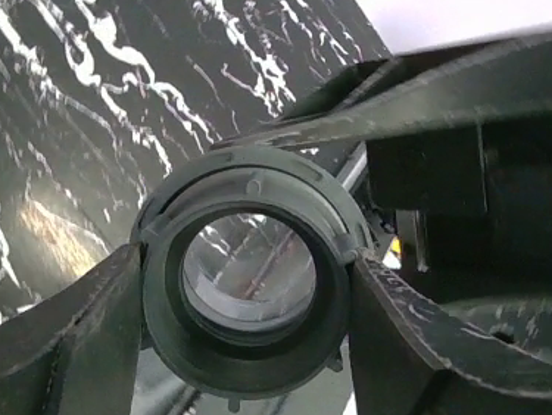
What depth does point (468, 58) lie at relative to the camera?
0.172 m

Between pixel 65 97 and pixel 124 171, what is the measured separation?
0.212ft

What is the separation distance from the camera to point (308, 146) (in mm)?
178

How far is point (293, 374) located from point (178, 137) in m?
0.330

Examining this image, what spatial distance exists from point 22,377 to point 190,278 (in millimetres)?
93

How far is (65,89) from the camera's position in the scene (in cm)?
39.0

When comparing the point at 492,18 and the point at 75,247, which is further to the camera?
the point at 492,18

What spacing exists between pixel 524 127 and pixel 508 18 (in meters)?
0.615

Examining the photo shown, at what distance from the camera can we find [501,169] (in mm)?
198

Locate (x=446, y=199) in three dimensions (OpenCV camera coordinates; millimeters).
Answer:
(62, -3, 213)

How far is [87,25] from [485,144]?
0.326m

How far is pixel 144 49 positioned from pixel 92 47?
49 mm

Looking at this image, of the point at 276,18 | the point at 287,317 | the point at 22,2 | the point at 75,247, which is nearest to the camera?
the point at 287,317

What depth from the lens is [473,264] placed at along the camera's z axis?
0.217 metres

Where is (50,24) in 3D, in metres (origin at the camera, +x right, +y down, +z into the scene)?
(-0.161, -0.131, 0.397)

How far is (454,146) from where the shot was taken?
0.675ft

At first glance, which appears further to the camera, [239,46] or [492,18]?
[492,18]

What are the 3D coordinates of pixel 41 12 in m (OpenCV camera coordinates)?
(-0.166, -0.139, 0.394)

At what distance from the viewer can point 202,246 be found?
17.06 inches

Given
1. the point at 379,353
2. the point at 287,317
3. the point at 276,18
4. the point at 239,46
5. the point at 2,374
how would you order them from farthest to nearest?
the point at 276,18 > the point at 239,46 > the point at 287,317 > the point at 379,353 > the point at 2,374

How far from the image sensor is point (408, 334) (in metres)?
0.091

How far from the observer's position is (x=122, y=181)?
401 millimetres
